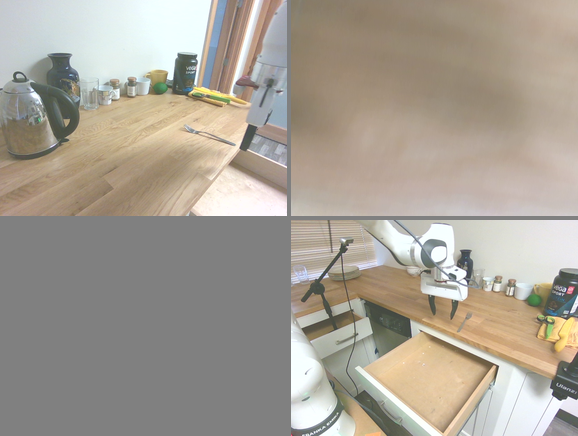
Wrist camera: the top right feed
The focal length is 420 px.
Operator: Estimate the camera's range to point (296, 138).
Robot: 0.226 m
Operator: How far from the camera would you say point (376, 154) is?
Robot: 0.226 m
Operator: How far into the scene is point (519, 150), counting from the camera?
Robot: 0.226 m
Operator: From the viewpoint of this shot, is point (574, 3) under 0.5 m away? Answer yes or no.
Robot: yes
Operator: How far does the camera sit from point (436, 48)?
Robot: 0.228 m
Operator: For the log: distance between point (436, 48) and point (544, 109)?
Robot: 0.067 m
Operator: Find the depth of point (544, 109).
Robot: 0.227 m
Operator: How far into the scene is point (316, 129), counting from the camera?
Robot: 0.226 m
